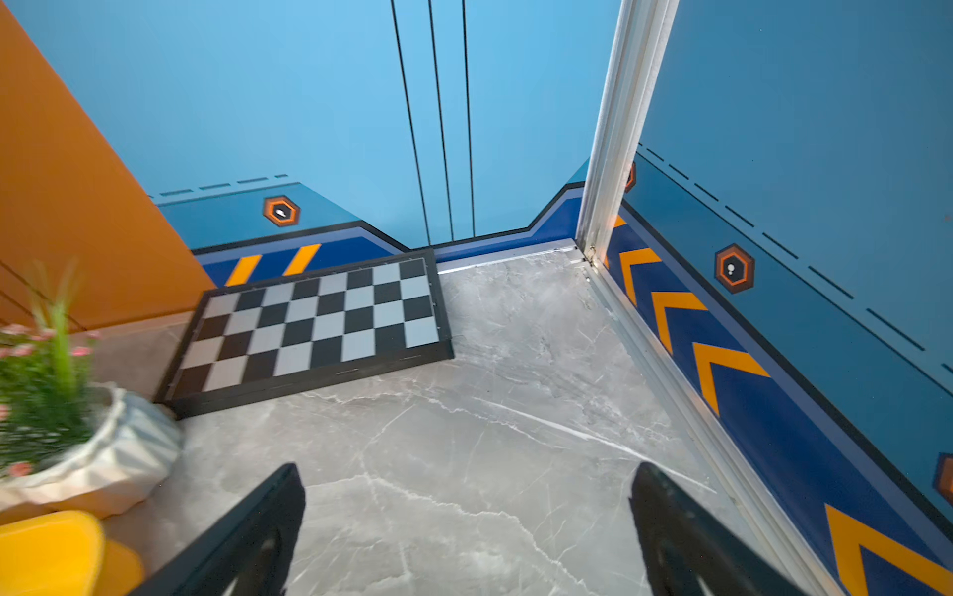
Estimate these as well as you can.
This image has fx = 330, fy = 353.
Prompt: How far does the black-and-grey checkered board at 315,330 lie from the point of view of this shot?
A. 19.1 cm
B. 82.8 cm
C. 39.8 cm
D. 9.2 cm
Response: C.

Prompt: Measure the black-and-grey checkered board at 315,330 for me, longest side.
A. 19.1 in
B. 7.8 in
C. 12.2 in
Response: C.

